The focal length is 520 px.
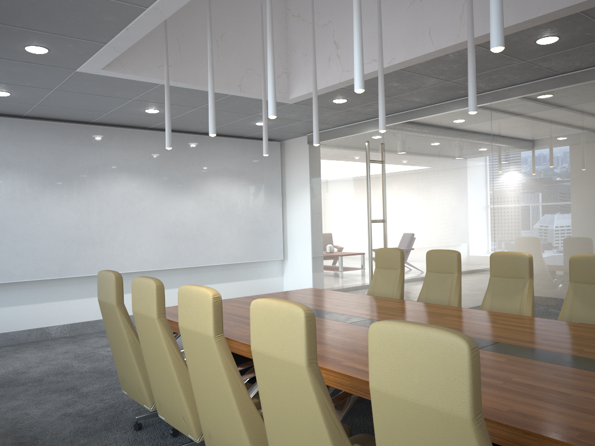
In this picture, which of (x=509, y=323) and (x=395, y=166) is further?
(x=395, y=166)

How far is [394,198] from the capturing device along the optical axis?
8.61 m

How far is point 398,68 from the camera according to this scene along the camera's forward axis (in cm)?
590

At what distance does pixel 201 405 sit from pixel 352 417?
1830 millimetres

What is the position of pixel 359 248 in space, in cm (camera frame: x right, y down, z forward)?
(112, 46, 926)

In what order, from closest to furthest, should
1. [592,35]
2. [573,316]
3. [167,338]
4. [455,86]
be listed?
[167,338]
[573,316]
[592,35]
[455,86]

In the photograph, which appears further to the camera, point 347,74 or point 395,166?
point 395,166

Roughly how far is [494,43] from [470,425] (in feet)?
6.34

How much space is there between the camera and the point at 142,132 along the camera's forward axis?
9024 mm

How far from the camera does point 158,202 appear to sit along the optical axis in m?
9.19

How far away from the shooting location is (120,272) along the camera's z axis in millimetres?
8742

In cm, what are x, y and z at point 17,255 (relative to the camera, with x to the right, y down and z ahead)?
(-423, 50, 778)

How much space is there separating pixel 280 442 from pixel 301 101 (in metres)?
5.65

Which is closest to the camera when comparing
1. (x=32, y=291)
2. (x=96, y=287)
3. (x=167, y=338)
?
(x=167, y=338)

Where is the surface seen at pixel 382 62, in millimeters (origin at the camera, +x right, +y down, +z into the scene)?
(833, -1572, 5043)

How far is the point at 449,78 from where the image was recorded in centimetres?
645

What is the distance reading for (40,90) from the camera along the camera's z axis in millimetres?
6486

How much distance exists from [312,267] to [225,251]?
1.77 meters

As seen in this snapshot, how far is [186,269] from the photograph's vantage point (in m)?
9.73

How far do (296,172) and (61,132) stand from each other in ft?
14.8

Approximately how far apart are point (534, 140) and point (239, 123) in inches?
187

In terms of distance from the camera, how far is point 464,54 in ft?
18.0
